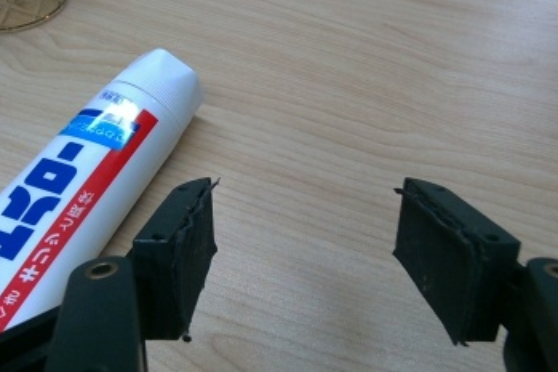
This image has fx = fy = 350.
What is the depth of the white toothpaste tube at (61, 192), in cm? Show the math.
Physical span ≈ 4.1 cm
Endpoints: (31, 163), (109, 239)
Span in the image = √((109 - 31)² + (239 - 163)²) = 109 px
Depth = focal length · physical span / span in the image = 350 · 4.1 / 109 = 13.2 cm
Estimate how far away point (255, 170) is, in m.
0.171
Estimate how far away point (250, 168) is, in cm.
17.1
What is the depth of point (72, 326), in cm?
5.1
